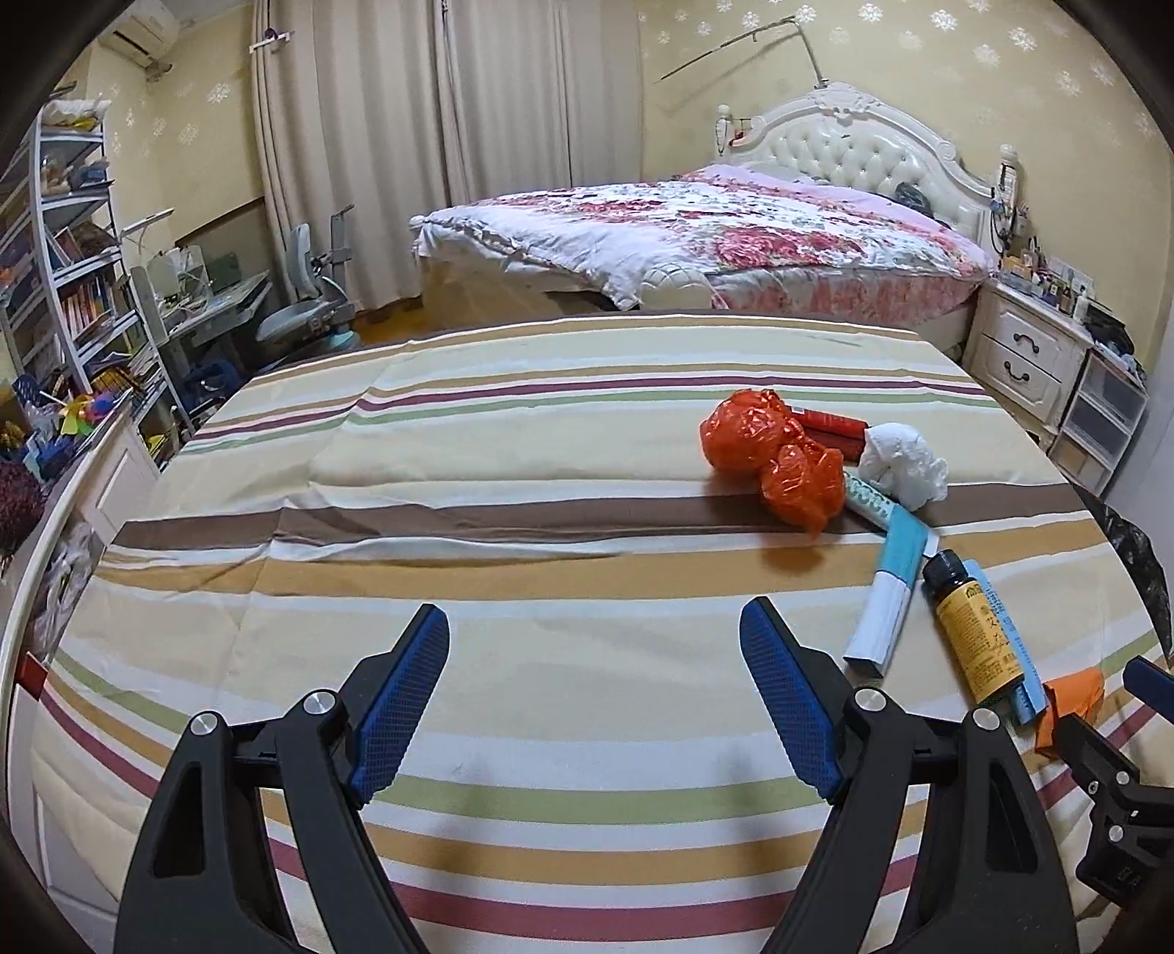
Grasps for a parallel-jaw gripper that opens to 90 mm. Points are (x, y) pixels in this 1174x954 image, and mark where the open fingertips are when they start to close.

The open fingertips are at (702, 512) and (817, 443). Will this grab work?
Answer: Yes

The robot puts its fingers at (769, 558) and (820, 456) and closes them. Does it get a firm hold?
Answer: Yes

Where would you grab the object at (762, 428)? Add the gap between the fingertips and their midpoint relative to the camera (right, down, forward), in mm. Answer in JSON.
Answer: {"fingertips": [[680, 457], [857, 502]], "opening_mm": 90, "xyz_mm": [83, -6, 202]}

